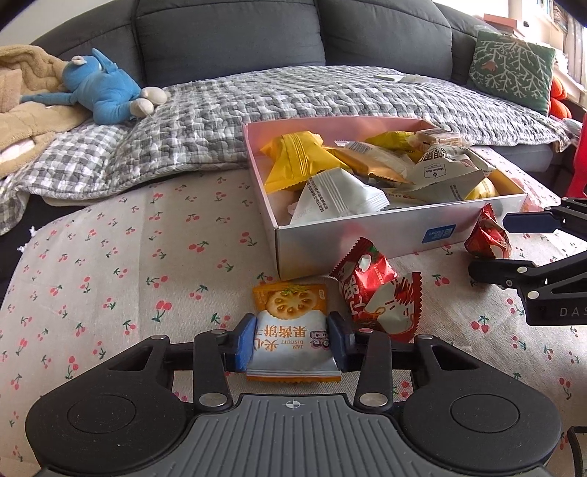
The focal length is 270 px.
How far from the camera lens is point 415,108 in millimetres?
356

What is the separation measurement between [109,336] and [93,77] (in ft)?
2.019

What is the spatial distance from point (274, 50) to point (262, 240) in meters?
0.705

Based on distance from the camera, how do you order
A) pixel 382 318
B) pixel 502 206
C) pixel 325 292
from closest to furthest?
pixel 382 318 → pixel 325 292 → pixel 502 206

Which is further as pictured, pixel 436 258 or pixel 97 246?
pixel 97 246

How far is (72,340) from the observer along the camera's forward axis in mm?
146

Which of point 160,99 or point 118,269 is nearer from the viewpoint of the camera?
point 118,269

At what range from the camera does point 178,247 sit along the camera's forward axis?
0.707ft

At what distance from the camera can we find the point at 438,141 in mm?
216

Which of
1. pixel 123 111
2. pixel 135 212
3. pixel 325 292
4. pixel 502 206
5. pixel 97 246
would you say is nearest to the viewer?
pixel 325 292

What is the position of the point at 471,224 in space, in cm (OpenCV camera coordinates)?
(14.6, -2.4, 19.0)

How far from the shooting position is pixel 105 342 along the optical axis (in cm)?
14.8

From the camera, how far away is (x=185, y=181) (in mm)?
293

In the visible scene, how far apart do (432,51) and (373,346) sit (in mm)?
1133

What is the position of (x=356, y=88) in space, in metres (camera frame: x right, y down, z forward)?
(0.098, -0.258, 0.365)

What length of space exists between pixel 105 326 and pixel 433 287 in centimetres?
23.3

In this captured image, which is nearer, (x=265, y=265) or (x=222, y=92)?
(x=265, y=265)

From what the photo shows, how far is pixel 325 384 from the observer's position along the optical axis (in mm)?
129

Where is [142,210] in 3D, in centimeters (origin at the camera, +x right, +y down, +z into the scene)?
(-16.3, -4.7, 26.1)

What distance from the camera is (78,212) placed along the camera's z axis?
0.858ft

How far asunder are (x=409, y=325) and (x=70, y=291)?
0.849ft

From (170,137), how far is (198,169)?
7.1 cm

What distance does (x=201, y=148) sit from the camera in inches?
11.62
